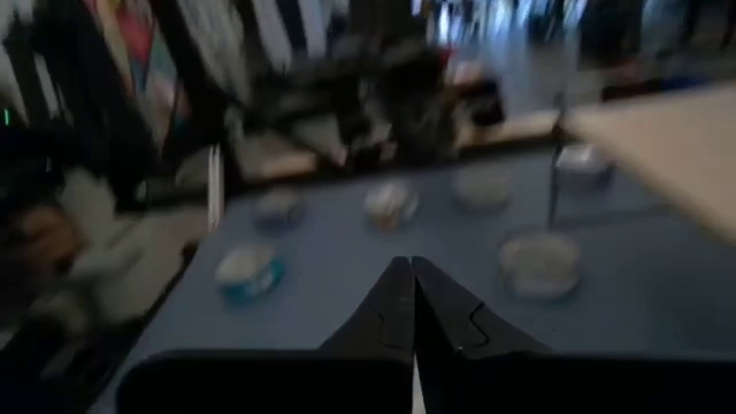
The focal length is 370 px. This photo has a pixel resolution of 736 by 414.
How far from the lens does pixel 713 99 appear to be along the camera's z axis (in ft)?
1.218

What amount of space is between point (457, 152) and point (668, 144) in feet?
1.360

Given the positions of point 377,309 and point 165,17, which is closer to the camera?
point 377,309

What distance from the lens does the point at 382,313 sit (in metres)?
0.070

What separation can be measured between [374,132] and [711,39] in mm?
4399

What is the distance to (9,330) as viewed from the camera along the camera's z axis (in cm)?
49.1

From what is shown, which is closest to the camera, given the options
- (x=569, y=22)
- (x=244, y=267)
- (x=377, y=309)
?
(x=377, y=309)

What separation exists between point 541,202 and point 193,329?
19.30 inches

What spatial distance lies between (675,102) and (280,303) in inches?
19.14

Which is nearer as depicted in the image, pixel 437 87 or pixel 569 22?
pixel 437 87

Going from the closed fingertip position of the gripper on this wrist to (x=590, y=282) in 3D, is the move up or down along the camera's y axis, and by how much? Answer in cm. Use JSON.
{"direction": "down", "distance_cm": 5.7}

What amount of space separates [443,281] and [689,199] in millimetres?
250

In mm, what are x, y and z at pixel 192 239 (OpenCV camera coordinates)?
(-307, 51, 638)

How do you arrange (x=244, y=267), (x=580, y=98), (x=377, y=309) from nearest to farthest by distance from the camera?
(x=377, y=309) → (x=244, y=267) → (x=580, y=98)

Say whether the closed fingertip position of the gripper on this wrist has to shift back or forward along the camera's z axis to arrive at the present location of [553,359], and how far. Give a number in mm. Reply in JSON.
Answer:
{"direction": "back", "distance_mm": 74}

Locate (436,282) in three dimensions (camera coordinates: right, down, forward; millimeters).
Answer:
(15, 17, 86)

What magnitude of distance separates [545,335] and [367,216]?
0.310 m

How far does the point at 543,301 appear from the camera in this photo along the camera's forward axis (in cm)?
37.7

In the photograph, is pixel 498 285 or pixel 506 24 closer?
pixel 498 285

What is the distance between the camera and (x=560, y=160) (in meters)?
0.583

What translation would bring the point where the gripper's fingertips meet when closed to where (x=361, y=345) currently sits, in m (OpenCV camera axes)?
(-0.012, 0.003, -0.051)

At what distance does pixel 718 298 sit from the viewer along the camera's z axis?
1.119 feet

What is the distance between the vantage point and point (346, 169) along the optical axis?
2.425ft

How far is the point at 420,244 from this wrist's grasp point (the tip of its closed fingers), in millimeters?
400

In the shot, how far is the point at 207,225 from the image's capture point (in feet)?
2.213

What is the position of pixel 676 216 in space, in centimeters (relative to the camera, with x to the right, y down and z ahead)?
(37.7, 0.8, 45.5)

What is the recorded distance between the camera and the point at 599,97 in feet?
9.935
